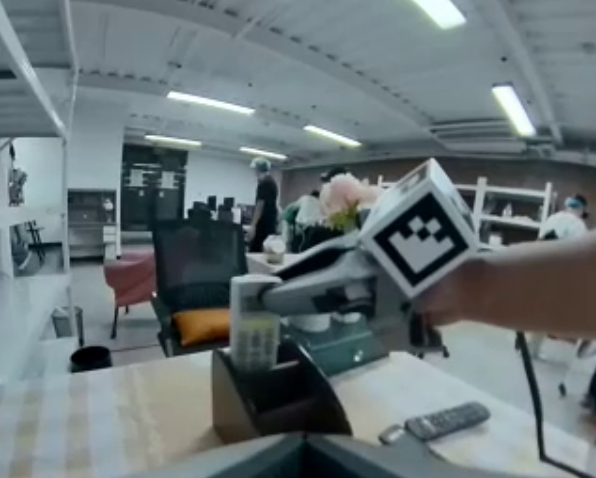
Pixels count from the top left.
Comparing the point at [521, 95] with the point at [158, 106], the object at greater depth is the point at [158, 106].
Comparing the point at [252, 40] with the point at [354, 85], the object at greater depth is the point at [354, 85].
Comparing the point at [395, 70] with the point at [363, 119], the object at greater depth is the point at [363, 119].
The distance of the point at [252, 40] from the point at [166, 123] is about 3.34 metres.
